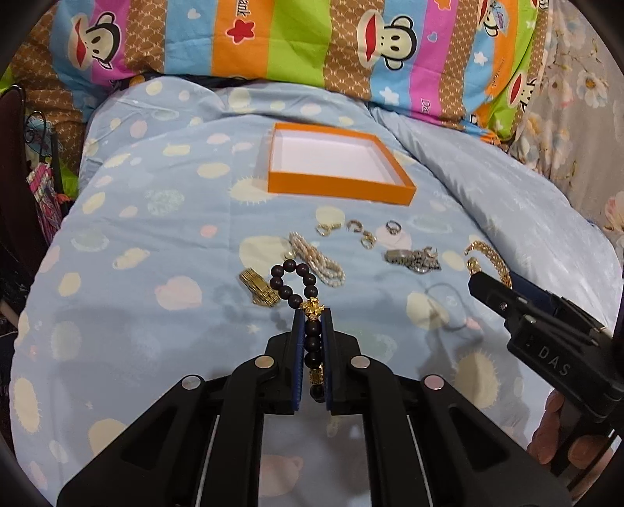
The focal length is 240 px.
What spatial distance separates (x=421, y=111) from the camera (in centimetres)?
60.0

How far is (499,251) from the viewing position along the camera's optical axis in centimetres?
29.7

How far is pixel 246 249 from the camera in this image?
0.230 metres

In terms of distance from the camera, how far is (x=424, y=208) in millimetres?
335

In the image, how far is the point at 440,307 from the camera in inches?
8.45

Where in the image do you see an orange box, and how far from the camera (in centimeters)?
(339, 189), 30.2 centimeters

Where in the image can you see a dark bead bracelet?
[291, 273]

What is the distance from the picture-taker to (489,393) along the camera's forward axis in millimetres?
153

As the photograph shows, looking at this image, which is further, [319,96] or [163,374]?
[319,96]

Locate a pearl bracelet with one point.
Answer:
(320, 259)

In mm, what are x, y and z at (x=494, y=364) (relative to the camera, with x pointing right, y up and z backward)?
(190, -115, -174)

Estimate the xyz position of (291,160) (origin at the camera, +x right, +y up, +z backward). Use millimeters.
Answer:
(-33, 150, -365)

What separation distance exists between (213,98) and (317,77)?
0.859 ft

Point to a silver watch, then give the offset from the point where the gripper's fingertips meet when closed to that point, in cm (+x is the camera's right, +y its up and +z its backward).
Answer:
(413, 261), offset (11.2, 2.5, -11.5)

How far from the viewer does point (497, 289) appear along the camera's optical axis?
11.9 centimetres

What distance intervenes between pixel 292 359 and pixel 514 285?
0.193 m

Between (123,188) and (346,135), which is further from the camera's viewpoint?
(346,135)

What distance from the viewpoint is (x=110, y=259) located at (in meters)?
0.189

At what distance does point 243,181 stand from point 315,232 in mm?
130

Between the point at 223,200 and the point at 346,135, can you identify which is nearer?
the point at 223,200

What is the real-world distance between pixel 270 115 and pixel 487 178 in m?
0.501
